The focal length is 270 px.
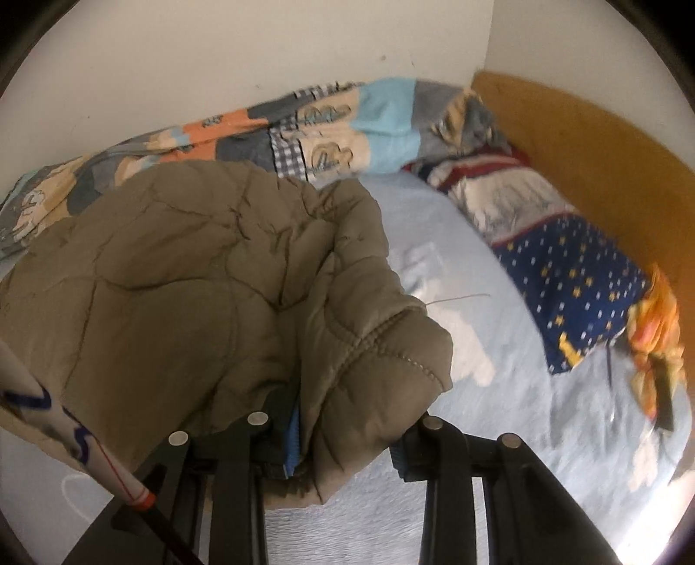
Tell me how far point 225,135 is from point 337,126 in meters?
0.252

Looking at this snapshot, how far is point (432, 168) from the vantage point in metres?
0.579

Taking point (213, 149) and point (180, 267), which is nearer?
point (180, 267)

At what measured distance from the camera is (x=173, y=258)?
6.83 inches

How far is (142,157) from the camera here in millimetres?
402

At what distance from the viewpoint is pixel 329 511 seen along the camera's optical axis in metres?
0.148

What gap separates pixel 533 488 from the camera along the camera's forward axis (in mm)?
43

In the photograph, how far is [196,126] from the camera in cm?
47.7

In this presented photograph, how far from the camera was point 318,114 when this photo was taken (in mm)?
501

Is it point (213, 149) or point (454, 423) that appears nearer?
point (454, 423)

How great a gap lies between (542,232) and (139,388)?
22.55 inches

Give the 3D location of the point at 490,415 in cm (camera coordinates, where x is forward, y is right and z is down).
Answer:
(21.2, 14.3, 11.3)

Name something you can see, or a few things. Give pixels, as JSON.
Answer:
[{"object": "orange headboard", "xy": [587, 144]}, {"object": "navy starred pillow", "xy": [574, 283]}]

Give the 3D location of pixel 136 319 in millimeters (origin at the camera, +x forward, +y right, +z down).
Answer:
(147, -146, 15)

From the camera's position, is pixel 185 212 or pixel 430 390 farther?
pixel 185 212

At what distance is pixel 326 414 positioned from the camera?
0.086 metres

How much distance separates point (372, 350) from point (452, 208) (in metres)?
0.527

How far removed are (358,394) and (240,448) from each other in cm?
4.0
